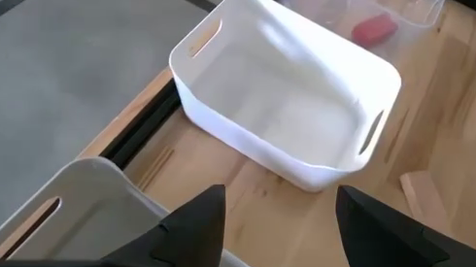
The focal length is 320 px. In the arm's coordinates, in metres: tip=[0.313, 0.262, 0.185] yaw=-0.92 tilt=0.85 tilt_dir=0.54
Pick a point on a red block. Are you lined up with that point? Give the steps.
Red block: pixel (375, 28)
Spot straight below the gripper: (247, 263)
Gap right in the picture ≈ 0.152 m
Gap up in the picture ≈ 0.272 m
Picture right, in the arm's axes = (cos(yaw), sin(yaw)) = (cos(-0.92), sin(-0.92)) = (0.606, -0.796)
Picture up, in the arm's axes = (-sin(yaw), cos(yaw)) = (0.796, 0.606)
Move = gap right × picture right + gap up × picture up = 0.152 × (0.606, -0.796) + 0.272 × (0.796, 0.606) = (0.309, 0.044) m
Target = tip + move = (0.313, 0.262) + (0.309, 0.044) = (0.622, 0.306) m
Length of the move = √(0.309² + 0.044²) = 0.312 m
Lined up (within 0.02 m)? 0.312 ≥ 0.02, so no
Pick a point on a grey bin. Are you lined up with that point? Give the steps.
Grey bin: pixel (90, 211)
Spot straight below the gripper: (247, 263)
Gap right in the picture ≈ -0.135 m
Gap up in the picture ≈ 0.047 m
Picture right, in the arm's axes = (cos(yaw), sin(yaw)) = (cos(-0.92), sin(-0.92)) = (0.606, -0.796)
Picture up, in the arm's axes = (-sin(yaw), cos(yaw)) = (0.796, 0.606)
Move = gap right × picture right + gap up × picture up = -0.135 × (0.606, -0.796) + 0.047 × (0.796, 0.606) = (-0.044, 0.136) m
Target = tip + move = (0.313, 0.262) + (-0.044, 0.136) = (0.269, 0.398) m
Length of the move = √((-0.044)² + 0.136²) = 0.143 m
Lined up (within 0.02 m)? 0.143 ≥ 0.02, so no
